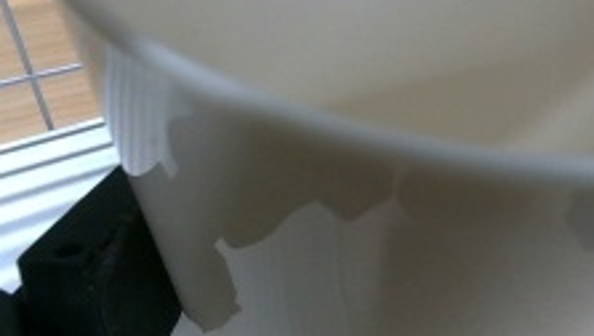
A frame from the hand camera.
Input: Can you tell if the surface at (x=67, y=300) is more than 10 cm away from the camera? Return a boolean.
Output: false
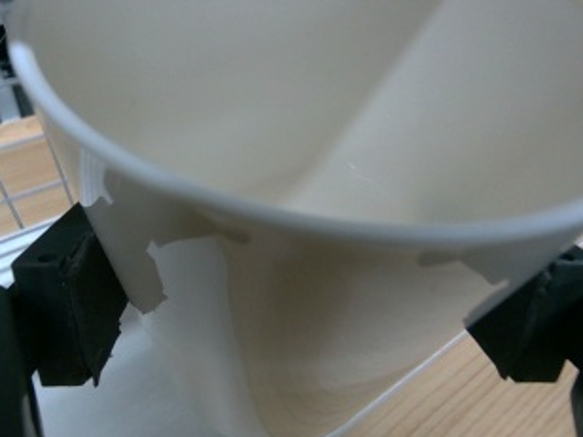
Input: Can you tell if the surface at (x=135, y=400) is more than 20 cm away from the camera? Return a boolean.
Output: false
